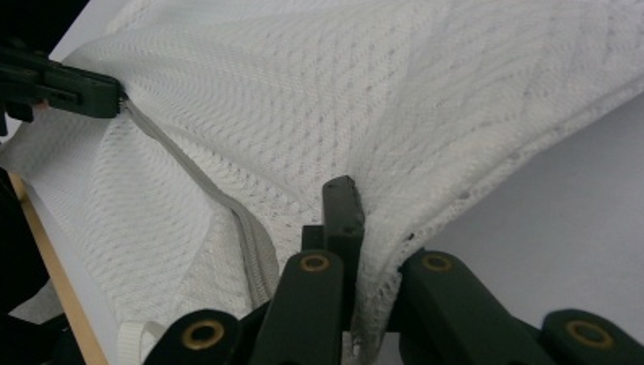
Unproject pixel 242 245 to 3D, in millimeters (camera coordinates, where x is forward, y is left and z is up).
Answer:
(159, 36, -29)

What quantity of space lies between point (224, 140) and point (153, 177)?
5.6cm

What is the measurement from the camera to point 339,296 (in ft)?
0.202

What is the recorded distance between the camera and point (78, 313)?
20.7cm

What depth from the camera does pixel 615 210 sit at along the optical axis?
0.340ft

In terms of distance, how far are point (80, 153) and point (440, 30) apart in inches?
10.22

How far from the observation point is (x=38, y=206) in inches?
10.93

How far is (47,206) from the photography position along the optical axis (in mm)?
260

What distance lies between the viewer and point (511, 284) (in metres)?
0.109

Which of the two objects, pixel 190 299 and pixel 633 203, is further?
pixel 190 299

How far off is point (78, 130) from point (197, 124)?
127 millimetres

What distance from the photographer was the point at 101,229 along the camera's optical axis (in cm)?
21.0

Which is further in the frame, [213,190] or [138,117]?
[138,117]

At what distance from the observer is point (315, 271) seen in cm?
6.9

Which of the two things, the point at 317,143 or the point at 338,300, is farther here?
the point at 317,143

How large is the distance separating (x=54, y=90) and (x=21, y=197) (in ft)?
0.419

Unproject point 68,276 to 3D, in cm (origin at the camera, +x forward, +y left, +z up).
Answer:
(22.5, 16.2, -6.0)

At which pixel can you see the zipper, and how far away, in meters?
(203,180), 0.189 meters
